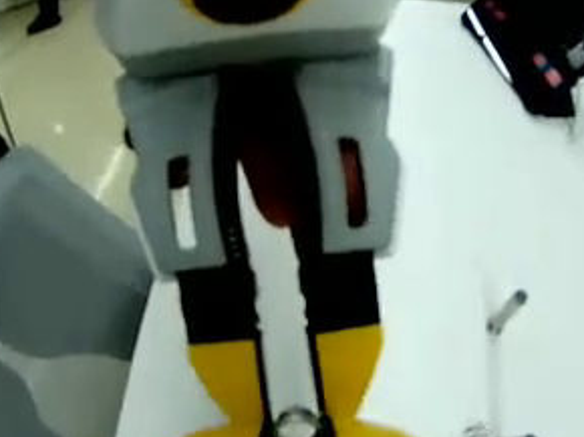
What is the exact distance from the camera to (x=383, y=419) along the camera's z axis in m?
0.272

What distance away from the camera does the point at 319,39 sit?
10.2cm

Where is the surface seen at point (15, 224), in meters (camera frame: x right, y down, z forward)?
(-0.204, 0.004, 0.264)

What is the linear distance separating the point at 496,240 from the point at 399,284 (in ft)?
0.333

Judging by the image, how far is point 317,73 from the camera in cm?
11.7

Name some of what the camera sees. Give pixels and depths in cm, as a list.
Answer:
- pin (293,431): 11.5 cm

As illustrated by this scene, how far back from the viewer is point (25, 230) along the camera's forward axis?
27.3 cm

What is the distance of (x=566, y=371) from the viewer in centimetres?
27.1

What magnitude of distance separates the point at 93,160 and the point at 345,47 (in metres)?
1.651

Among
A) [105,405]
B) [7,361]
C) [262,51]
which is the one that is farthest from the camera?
[105,405]

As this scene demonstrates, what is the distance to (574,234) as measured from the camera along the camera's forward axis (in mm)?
339

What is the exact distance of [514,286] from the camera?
0.319 m

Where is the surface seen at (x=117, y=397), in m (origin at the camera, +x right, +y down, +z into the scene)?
(-0.160, 0.163, 0.339)

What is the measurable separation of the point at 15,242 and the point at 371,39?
286 mm

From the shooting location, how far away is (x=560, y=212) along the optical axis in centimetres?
35.4

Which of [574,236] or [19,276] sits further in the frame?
[574,236]

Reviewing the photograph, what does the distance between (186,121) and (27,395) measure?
292 millimetres

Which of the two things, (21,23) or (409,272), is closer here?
(409,272)
